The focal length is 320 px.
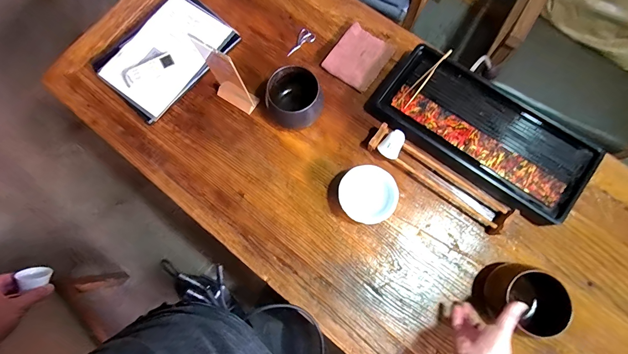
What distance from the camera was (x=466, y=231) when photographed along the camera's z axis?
716 mm

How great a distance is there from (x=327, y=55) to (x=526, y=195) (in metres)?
0.552

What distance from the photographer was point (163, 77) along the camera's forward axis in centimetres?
78.4

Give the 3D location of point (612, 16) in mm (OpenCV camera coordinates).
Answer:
(985, -528, 1054)

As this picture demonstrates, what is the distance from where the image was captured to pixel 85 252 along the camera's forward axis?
146.8 centimetres

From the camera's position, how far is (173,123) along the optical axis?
2.597ft

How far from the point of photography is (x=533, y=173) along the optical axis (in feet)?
2.232

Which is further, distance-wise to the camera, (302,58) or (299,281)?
(302,58)

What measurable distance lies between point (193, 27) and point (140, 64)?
0.161 m

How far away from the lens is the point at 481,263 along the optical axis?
2.321ft

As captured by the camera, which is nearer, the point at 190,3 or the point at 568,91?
the point at 190,3

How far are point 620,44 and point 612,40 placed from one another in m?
0.028

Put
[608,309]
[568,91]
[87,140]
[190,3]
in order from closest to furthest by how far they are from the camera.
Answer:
[608,309], [190,3], [568,91], [87,140]

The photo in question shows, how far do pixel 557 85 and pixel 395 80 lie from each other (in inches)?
35.89

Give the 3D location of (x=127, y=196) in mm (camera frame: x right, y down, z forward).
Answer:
(-878, 91, 1505)

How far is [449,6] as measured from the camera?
1.660 meters

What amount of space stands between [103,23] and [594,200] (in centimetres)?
128.3

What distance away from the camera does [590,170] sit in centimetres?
67.8

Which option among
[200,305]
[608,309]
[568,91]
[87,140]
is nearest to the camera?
[200,305]

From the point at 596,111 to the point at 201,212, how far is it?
144.1 centimetres

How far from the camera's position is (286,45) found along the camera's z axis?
85.3 centimetres

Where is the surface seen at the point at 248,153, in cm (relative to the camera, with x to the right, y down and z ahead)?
(-15.9, -5.7, 77.3)

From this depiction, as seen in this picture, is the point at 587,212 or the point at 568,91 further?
the point at 568,91
